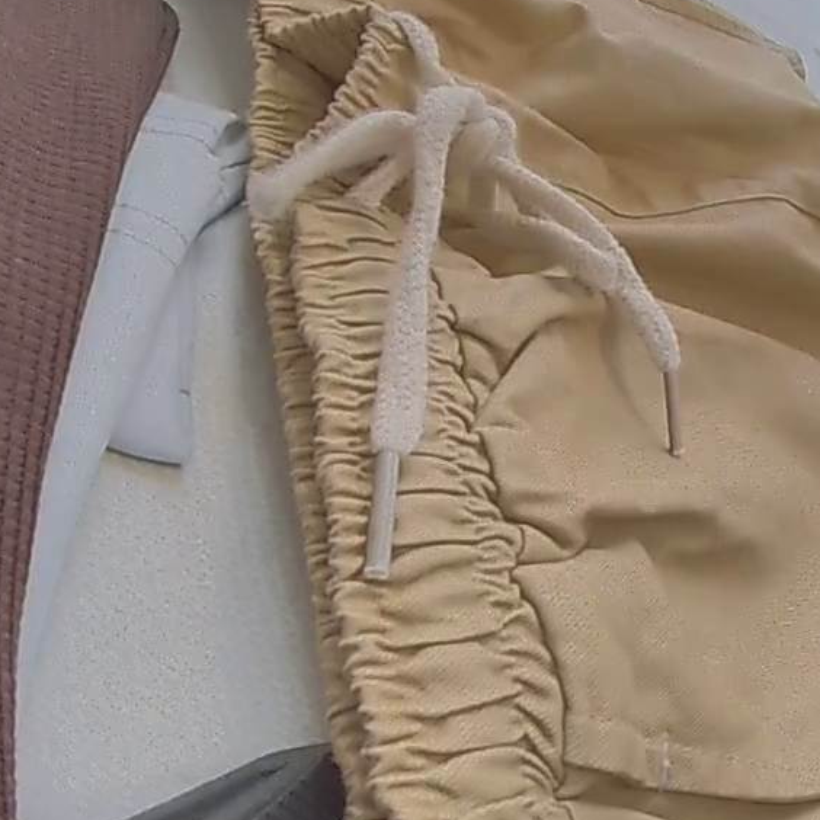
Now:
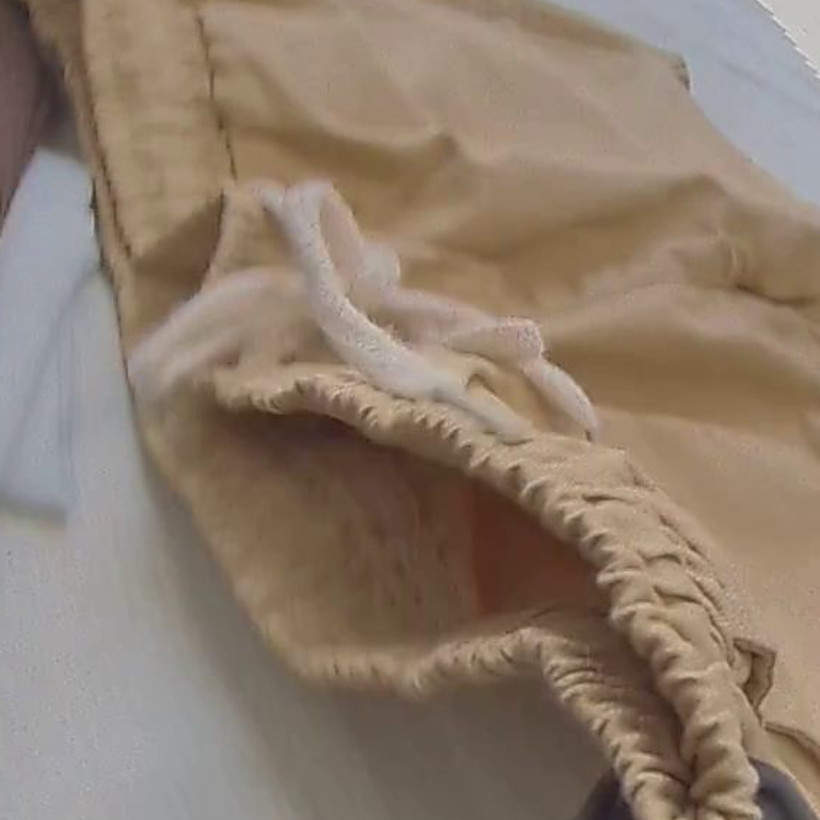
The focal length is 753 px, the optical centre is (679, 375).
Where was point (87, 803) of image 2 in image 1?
[195, 776]
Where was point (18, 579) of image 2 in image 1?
[126, 527]
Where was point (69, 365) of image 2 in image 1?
[189, 309]
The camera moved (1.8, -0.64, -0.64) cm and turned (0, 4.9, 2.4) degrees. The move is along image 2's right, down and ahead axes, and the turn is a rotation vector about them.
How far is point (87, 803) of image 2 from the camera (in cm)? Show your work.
Match in image 1: (195, 776)
Lens distortion: too large to triangulate
Estimated depth: about 8.6 cm
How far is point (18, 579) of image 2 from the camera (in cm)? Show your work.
Match in image 1: (126, 527)
Lens distortion: too large to triangulate
Estimated depth: about 9.8 cm
